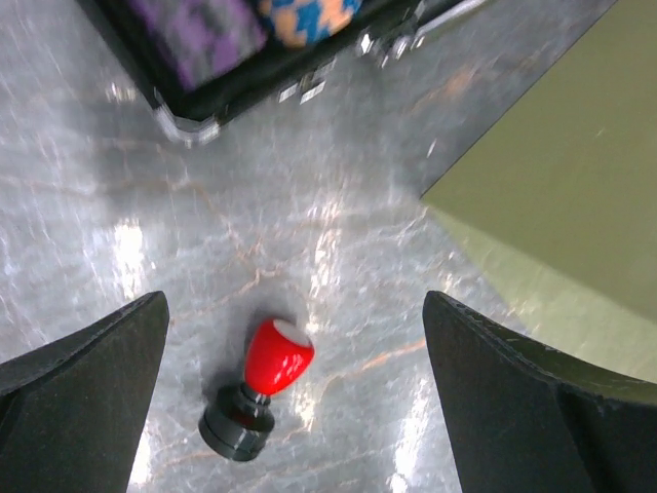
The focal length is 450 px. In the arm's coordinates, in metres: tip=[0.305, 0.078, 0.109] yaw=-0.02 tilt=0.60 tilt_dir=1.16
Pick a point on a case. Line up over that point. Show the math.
Case: pixel (391, 26)
Spot straight below the gripper: (250, 224)
Error right in the picture ≈ 0.056 m
Error up in the picture ≈ 0.093 m
Picture right, in the arm's axes = (cos(yaw), sin(yaw)) = (cos(-0.02), sin(-0.02)) = (1.000, -0.020)
Picture up, in the arm's axes = (-sin(yaw), cos(yaw)) = (0.020, 1.000)
Move = error right × picture right + error up × picture up = 0.056 × (1.000, -0.020) + 0.093 × (0.020, 1.000) = (0.058, 0.092) m
New position = tip + move = (0.305, 0.078) + (0.058, 0.092) = (0.363, 0.170) m
Distance to move = √(0.058² + 0.092²) = 0.109 m
Lined up before the move (within 0.02 m)? 0.109 ≥ 0.02, so no
